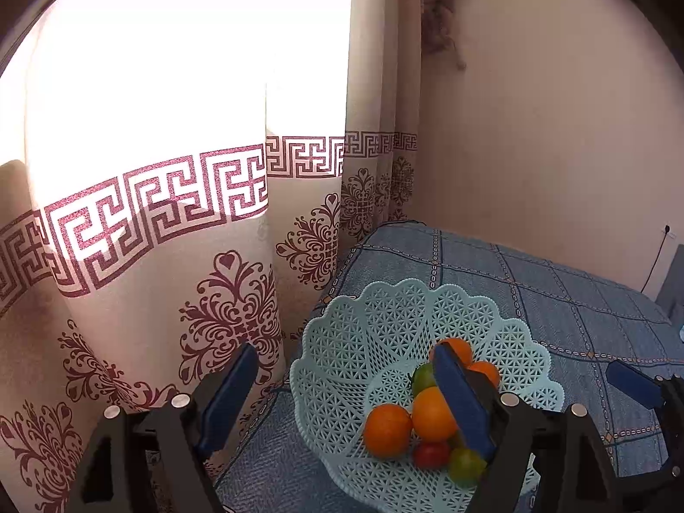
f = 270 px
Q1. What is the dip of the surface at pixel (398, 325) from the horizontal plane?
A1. approx. 43°

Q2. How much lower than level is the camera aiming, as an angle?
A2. approx. 30°

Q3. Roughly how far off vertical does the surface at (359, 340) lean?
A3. approx. 47°

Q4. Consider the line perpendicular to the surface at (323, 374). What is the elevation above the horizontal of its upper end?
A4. approx. 37°

